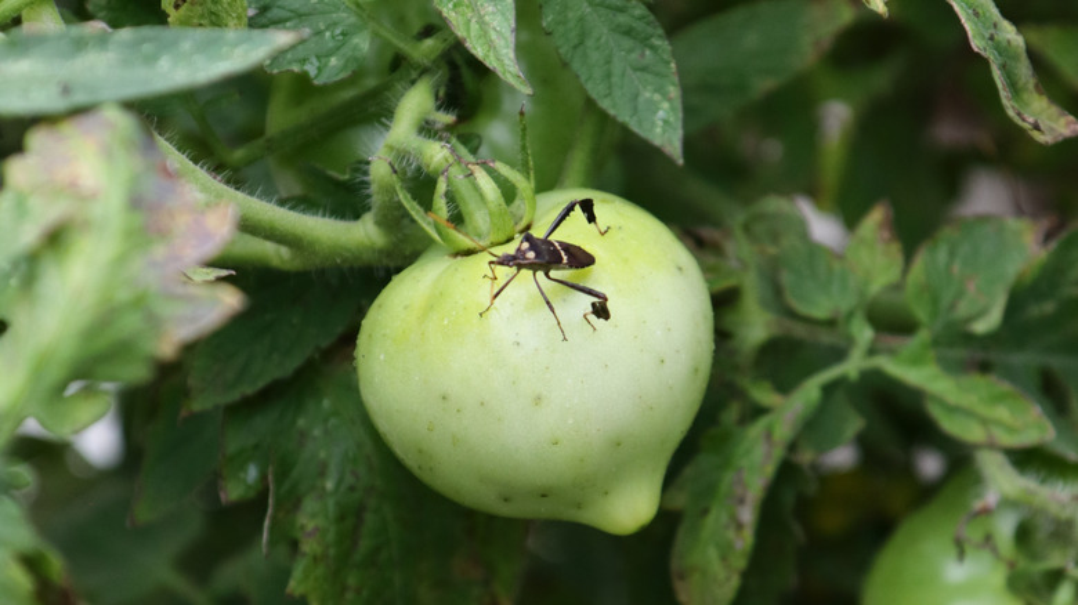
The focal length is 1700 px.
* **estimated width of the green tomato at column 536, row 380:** 0.063 m
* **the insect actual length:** 0.035 m
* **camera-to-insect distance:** 0.301 m
